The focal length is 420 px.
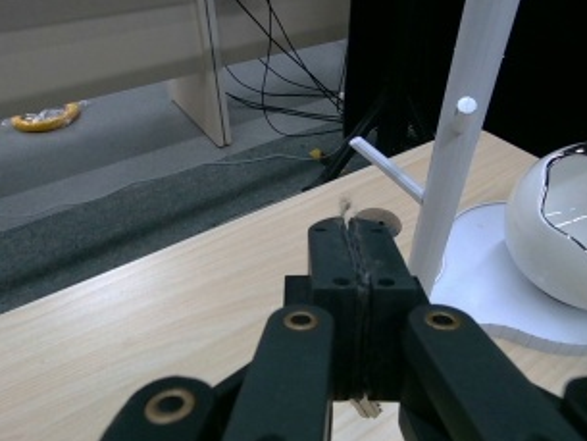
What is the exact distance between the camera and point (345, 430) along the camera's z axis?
10.69 inches

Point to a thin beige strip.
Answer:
[347,212]

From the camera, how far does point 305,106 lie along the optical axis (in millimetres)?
2022

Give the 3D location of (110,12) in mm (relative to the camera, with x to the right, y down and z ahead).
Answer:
(-541, -617, 1260)

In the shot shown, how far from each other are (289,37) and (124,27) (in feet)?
1.950

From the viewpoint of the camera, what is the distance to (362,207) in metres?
0.444

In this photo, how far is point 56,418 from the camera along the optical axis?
0.930 feet

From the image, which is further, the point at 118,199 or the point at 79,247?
the point at 118,199

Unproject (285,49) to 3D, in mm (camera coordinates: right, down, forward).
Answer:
(-28, -658, 1609)

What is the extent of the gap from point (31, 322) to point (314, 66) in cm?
197.0

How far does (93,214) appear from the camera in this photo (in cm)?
146.7

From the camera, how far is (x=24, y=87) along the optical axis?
126.1cm

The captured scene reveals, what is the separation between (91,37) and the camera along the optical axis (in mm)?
1273

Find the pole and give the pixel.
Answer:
[457,149]

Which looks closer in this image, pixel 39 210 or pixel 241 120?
pixel 39 210

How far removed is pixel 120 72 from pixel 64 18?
209mm

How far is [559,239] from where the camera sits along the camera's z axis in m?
0.278

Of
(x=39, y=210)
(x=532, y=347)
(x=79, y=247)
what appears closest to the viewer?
(x=532, y=347)

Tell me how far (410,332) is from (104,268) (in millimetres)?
1354
